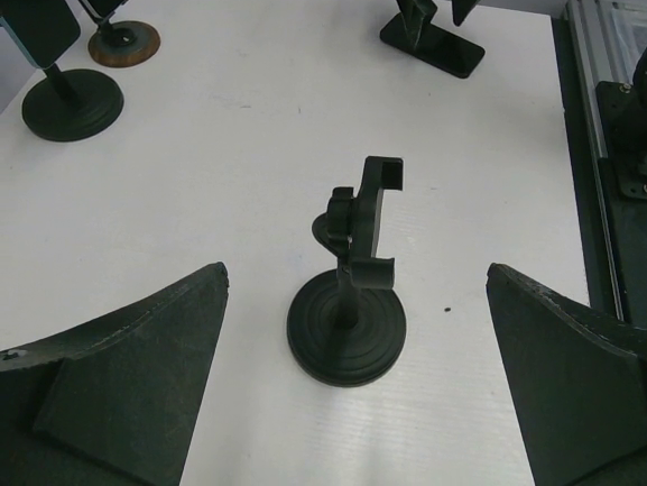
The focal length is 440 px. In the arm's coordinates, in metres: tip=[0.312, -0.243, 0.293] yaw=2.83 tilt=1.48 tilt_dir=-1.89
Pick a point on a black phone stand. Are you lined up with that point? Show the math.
Black phone stand: pixel (348, 318)
Spot straight below the gripper: (337, 422)
Gap right in the picture ≈ 0.005 m
Gap up in the picture ≈ 0.078 m
Picture right, in the arm's axes = (cos(yaw), sin(yaw)) = (cos(2.83), sin(2.83)) = (-0.952, 0.307)
Picture up, in the arm's axes = (-sin(yaw), cos(yaw)) = (-0.307, -0.952)
Move = gap right × picture right + gap up × picture up = 0.005 × (-0.952, 0.307) + 0.078 × (-0.307, -0.952) = (-0.029, -0.073) m
Goal = tip + move = (0.312, -0.243) + (-0.029, -0.073) = (0.283, -0.316) m
Length of the move = √((-0.029)² + (-0.073)²) = 0.079 m
Lined up (within 0.02 m)? 0.079 ≥ 0.02, so no
